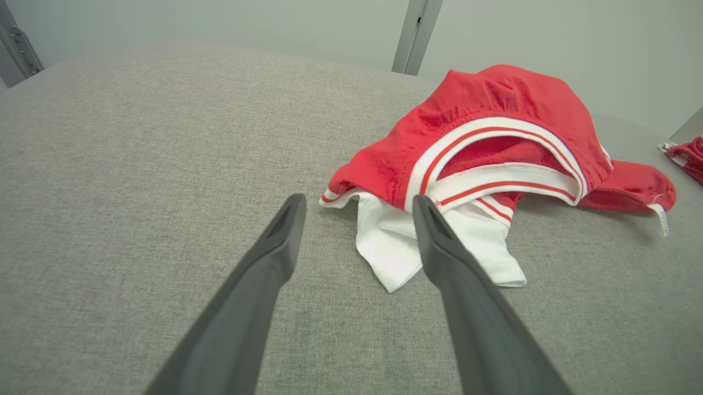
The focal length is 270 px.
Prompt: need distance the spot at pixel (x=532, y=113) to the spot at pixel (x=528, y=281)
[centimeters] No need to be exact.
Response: 13 cm

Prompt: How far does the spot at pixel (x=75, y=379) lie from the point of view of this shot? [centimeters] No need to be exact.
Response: 11 cm

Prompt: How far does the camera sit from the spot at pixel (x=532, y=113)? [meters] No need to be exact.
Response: 0.21 m

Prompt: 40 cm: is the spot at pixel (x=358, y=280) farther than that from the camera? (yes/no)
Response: no

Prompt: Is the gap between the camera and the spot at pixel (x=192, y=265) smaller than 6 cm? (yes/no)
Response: no

